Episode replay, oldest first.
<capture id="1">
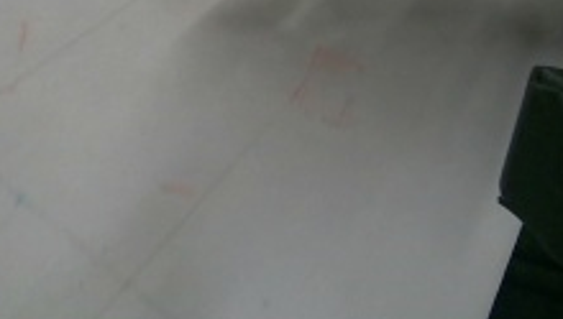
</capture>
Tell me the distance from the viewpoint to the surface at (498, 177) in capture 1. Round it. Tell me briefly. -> Depth: 26 cm.
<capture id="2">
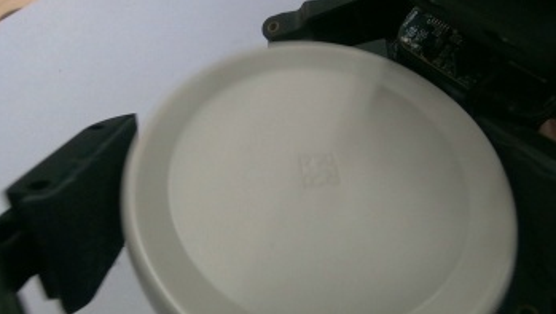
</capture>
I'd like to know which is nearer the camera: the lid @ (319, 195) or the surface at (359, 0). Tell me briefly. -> The lid @ (319, 195) is in front.
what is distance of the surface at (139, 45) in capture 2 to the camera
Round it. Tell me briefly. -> Approximately 33 cm.
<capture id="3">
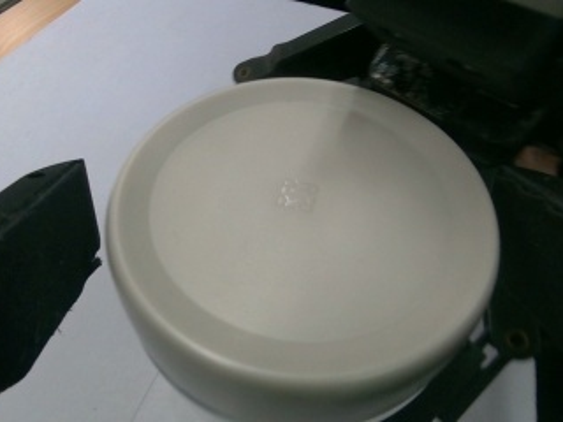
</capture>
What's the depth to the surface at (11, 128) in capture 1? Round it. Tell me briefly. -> Around 20 cm.
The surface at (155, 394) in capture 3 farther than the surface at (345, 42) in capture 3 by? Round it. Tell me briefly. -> I'd say 8 cm.
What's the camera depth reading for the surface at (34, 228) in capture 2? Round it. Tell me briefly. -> Around 6 cm.
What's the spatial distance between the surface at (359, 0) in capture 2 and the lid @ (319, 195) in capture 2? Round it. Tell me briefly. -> I'd say 8 cm.
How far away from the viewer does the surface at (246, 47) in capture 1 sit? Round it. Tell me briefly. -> About 26 cm.
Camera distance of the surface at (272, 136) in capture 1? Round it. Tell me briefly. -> 23 cm.
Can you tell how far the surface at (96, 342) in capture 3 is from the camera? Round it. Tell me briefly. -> I'd say 22 cm.
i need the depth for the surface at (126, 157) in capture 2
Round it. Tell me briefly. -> The depth is 8 cm.
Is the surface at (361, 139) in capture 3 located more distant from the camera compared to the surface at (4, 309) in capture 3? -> Yes.
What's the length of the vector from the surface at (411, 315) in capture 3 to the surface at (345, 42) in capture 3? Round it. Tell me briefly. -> Approximately 9 cm.
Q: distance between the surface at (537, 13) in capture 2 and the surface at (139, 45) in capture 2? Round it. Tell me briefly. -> Roughly 33 cm in a straight line.
